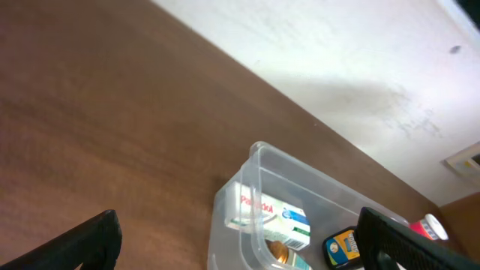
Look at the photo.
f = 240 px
How far must I translate sideways so my jaws align with the container @ (x=275, y=175)? right by 0.043 m
From where the fingers are now, what move reaches the white carton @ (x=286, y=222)? Give all three directions. right by 0.058 m, down by 0.163 m, forward by 0.159 m
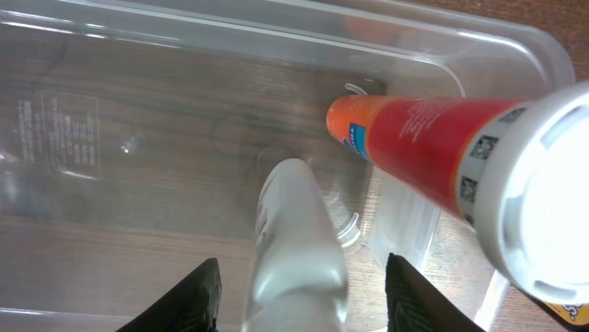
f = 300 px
How far must I translate sideways so my jaws align with the yellow label? right by 0.146 m
